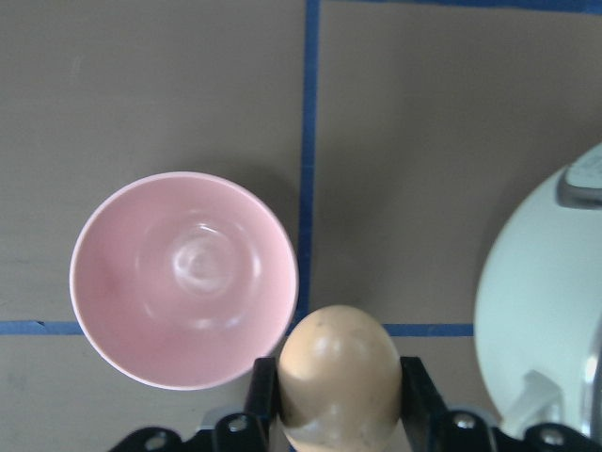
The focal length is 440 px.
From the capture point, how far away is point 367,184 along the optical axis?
1.007 feet

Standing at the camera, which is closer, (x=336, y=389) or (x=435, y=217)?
(x=336, y=389)

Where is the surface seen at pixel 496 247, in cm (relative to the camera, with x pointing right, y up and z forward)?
(13.7, -1.6, 31.2)

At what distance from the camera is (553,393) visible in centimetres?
21.6

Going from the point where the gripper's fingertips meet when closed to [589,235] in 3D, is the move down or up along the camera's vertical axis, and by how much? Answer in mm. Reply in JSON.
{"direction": "up", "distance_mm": 53}

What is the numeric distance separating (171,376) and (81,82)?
7.88 inches

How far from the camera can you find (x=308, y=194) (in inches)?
12.03

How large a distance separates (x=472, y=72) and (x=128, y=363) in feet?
0.964

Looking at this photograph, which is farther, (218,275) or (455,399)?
(455,399)

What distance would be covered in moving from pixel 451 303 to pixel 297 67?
202 millimetres

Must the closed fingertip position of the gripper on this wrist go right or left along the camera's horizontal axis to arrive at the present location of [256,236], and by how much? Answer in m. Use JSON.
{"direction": "left", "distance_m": 0.044}

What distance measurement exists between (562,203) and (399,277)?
0.376 feet

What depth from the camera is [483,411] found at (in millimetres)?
336

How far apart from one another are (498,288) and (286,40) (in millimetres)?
220

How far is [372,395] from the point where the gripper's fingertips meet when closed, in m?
0.026

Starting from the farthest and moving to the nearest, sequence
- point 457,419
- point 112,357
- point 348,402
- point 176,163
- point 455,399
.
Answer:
point 455,399 > point 176,163 > point 112,357 > point 348,402 > point 457,419

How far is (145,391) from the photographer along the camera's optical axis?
0.321 metres

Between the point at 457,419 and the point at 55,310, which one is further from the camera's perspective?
the point at 55,310

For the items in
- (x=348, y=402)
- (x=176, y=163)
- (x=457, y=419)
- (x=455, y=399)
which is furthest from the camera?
(x=455, y=399)

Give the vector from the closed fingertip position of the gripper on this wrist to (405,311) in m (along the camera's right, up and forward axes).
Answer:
(0.063, -0.005, 0.161)

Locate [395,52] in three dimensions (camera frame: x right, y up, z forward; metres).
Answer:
(0.061, 0.117, 0.295)

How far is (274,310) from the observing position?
28.4 centimetres

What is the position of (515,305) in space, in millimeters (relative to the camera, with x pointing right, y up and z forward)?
(131, -50, 269)

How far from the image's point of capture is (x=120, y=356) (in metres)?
0.262

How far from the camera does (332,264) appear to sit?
0.314 m

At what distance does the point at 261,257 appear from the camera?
29.4 cm

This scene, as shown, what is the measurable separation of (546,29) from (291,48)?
0.176m
